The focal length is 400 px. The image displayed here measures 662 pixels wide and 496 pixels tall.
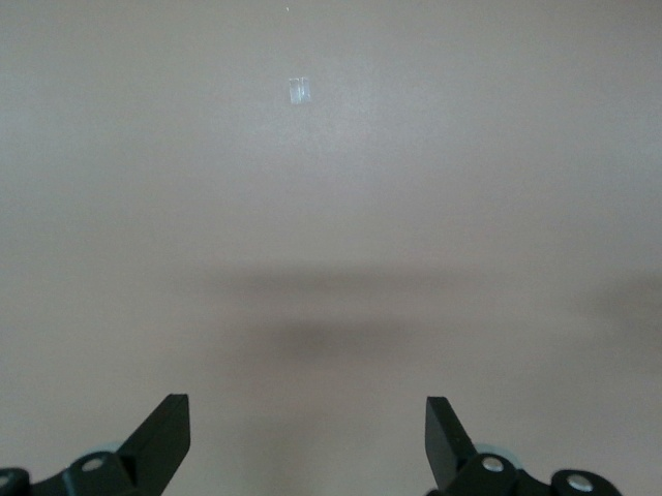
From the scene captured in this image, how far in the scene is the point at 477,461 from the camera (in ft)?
0.352

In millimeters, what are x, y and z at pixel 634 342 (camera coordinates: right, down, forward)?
(405, 121, 535)

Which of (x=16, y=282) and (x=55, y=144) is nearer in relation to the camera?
(x=55, y=144)

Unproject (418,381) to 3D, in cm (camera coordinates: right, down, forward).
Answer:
(11.6, 17.8, 54.9)

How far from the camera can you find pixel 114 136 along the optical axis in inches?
19.52

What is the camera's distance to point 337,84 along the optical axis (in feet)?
1.578

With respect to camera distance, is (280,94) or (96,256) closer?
(280,94)

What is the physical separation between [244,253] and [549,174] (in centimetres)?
39.9

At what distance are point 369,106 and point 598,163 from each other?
0.293m

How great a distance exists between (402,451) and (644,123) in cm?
53.0

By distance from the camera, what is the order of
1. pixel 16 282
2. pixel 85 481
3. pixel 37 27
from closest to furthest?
1. pixel 85 481
2. pixel 37 27
3. pixel 16 282

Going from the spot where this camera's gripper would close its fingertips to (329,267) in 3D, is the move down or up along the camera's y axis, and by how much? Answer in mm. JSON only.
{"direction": "up", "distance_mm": 43}

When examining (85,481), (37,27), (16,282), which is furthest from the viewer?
(16,282)

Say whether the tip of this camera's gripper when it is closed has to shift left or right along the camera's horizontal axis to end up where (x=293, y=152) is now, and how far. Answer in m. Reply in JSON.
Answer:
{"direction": "left", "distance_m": 0.040}

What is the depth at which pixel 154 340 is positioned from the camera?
544 millimetres

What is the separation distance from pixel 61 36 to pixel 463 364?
652mm

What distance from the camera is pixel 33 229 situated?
51.9 centimetres

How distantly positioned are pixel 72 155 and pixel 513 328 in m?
0.613

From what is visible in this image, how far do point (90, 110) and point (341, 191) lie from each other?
1.071ft

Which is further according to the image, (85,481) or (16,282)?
(16,282)

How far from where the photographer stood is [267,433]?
567 millimetres

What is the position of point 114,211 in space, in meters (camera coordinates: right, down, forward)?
(-0.283, -0.053, 0.513)

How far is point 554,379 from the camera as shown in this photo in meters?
0.546

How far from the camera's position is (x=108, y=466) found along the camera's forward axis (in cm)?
10.2

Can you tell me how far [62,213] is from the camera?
0.514 meters

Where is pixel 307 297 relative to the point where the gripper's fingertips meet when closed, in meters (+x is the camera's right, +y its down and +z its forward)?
(-0.025, -0.003, 0.366)

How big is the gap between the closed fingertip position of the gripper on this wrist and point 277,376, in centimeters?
40.8
